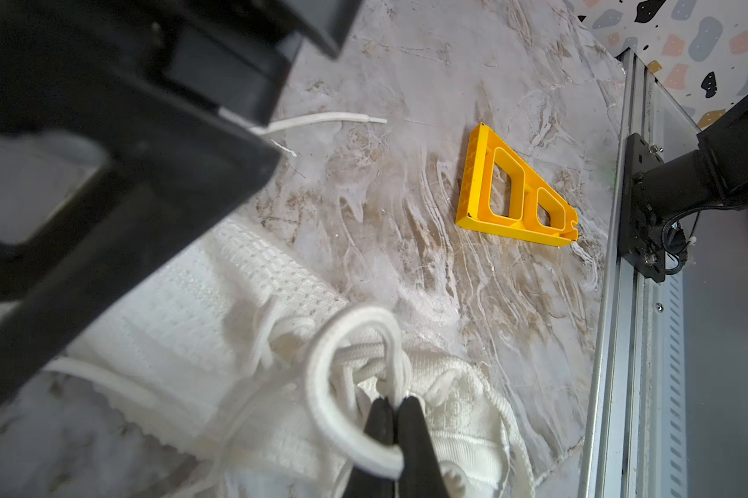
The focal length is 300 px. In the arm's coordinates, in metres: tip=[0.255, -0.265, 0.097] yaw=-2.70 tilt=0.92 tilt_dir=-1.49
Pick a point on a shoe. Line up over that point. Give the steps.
Shoe: pixel (232, 356)
Going straight down, the gripper lands at: (371, 405)
Offset right in the image ≈ -0.052 m
Offset up in the image ≈ 0.017 m
Image right, in the arm's axes = (cos(yaw), sin(yaw)) = (cos(-2.70), sin(-2.70)) = (-0.904, -0.427)
Image up, in the arm's axes = (-sin(yaw), cos(yaw)) = (0.427, -0.904)
Move = offset right · image right + offset up · image up = -0.052 · (-0.904, -0.427) + 0.017 · (0.427, -0.904) = (0.054, 0.007) m
New position = tip + move = (0.255, -0.265) + (0.054, 0.007) = (0.309, -0.258) m
Length of the move = √(0.054² + 0.007²) = 0.054 m
Lined up before moving (within 0.02 m)? 0.054 ≥ 0.02, so no
